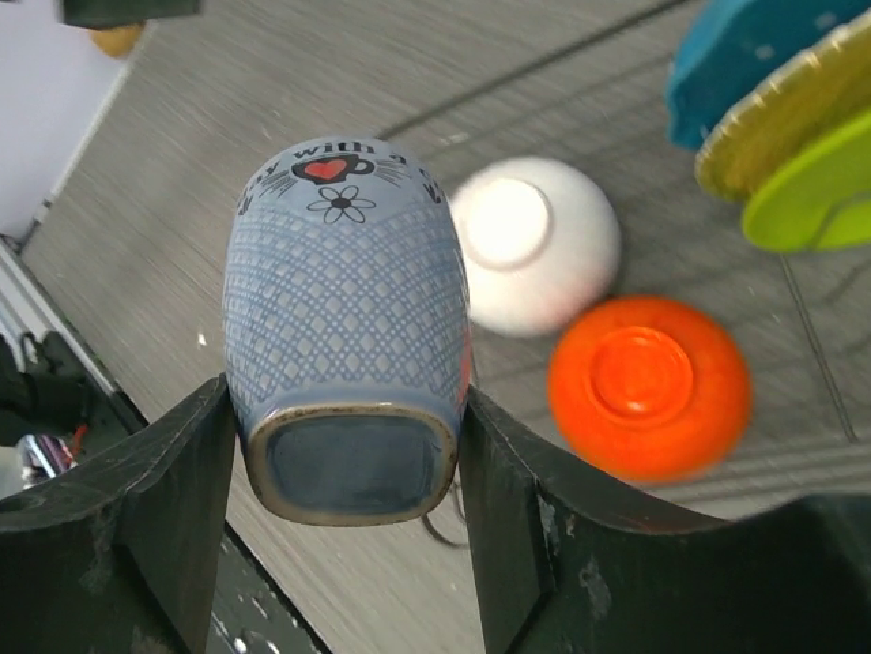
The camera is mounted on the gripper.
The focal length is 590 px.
Prompt: Give your best guess for how wide the mug @ <344, 279> is. I need it in centimeters.
Response: Around 5.4cm, I'd say.

Prompt: Tell me the distance from the viewpoint to the lime-green plate @ <845, 198>. I need it in centimeters.
Response: It's about 27.2cm away.

Prompt: What would the mug @ <344, 279> measure tip to tip, in centimeters?
Response: I'd say 9.5cm.

Prompt: From where this photo was taken, how far away is the mug @ <344, 279>, in centimeters?
Response: It's about 12.1cm away.

